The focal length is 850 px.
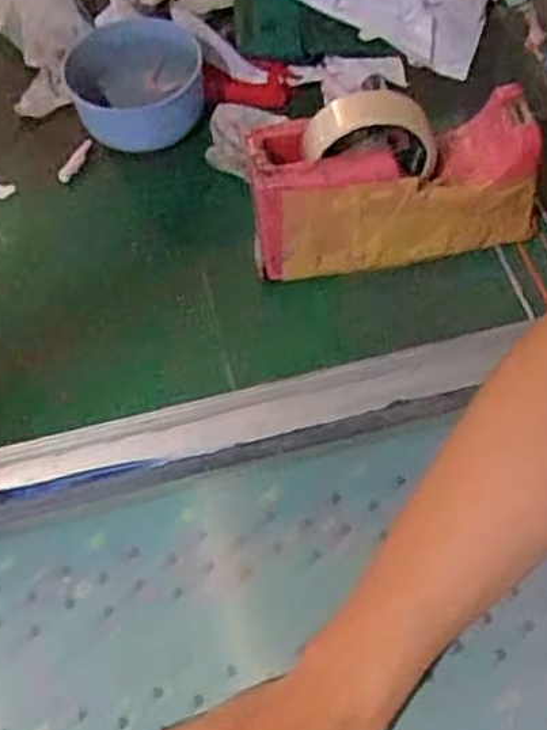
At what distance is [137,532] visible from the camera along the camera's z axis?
1.745 ft

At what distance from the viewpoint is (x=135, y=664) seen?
0.494m

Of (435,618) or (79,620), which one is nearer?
(435,618)

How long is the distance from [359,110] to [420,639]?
0.323m

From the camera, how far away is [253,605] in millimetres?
505

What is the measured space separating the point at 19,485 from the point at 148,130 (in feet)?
1.000

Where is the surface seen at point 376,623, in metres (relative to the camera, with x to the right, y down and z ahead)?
(0.052, 0.131, 0.425)

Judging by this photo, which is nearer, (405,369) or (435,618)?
(435,618)

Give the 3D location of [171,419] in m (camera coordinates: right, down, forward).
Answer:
(-0.064, 0.035, 0.543)

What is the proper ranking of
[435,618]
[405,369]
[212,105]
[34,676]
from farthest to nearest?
[212,105], [405,369], [34,676], [435,618]

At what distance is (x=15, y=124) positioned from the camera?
0.731m

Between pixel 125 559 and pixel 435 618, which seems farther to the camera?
pixel 125 559

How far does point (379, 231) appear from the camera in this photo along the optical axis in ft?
1.930

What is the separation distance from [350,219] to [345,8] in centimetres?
23.5

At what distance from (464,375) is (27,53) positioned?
0.484 metres

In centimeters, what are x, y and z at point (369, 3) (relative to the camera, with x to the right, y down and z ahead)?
(7.9, -29.4, 69.0)

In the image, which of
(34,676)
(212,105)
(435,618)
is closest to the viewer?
(435,618)

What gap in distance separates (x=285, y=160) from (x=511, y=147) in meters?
0.150

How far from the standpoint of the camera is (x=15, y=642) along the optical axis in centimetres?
50.4

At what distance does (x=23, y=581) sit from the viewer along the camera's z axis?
1.712ft

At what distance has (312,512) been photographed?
1.742 ft

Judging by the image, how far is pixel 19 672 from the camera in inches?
19.46

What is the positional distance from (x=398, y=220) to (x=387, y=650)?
0.294m
